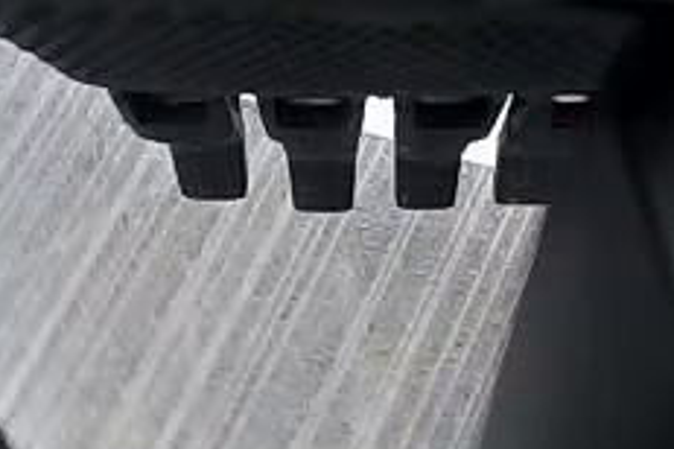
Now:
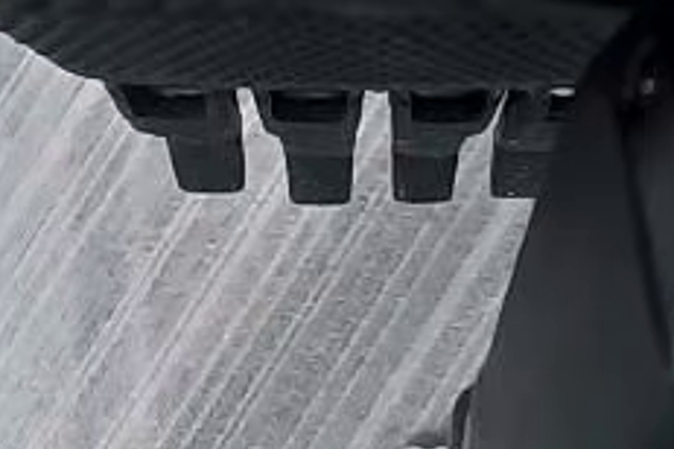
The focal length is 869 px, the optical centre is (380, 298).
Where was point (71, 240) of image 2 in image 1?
out of view
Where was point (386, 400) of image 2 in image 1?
out of view
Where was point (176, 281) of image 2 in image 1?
out of view
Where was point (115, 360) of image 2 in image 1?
out of view
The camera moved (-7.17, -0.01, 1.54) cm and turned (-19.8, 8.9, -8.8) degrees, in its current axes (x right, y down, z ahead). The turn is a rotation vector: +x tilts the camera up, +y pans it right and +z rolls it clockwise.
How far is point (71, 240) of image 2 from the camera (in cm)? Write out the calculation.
Match in image 1: out of view, so can't triangulate
Depth by eye ≈ 64.0 cm
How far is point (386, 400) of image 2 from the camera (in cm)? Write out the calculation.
Match in image 1: out of view, so can't triangulate
Depth by eye ≈ 63.0 cm
